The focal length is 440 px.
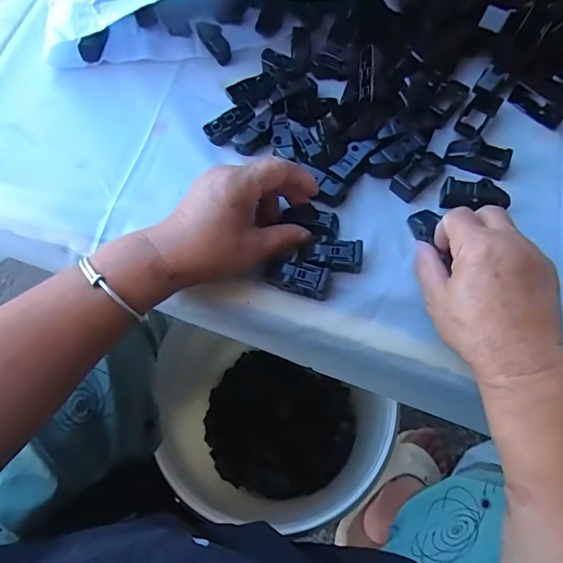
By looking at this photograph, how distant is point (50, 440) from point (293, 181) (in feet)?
0.94

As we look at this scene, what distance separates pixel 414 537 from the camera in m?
0.37

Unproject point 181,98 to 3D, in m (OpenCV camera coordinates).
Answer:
(-0.095, -0.174, 0.415)

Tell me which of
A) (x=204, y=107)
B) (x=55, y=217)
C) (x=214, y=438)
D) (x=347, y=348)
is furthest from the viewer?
(x=214, y=438)

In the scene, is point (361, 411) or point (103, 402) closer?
point (103, 402)

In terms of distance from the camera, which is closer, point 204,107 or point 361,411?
point 204,107

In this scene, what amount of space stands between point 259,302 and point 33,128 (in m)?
0.27

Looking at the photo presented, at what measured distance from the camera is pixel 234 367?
771 millimetres

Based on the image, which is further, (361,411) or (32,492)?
(361,411)

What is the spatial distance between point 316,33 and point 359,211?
0.642ft

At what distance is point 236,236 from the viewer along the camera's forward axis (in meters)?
0.30

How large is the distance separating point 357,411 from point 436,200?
0.48 metres

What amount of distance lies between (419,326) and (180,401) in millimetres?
418

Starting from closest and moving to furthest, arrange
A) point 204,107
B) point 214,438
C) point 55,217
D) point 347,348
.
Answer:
point 347,348 < point 55,217 < point 204,107 < point 214,438

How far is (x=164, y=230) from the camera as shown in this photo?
0.972 feet

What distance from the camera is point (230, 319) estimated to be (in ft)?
1.10

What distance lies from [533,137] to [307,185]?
0.683 feet

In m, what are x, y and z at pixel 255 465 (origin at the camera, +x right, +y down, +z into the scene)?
(-0.042, 0.291, 0.693)

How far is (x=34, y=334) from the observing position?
0.859ft

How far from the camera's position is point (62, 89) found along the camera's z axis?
42.0 centimetres

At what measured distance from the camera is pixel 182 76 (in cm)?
42.1

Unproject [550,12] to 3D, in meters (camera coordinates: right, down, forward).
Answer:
(0.225, -0.224, 0.365)

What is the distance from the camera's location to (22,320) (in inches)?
10.30
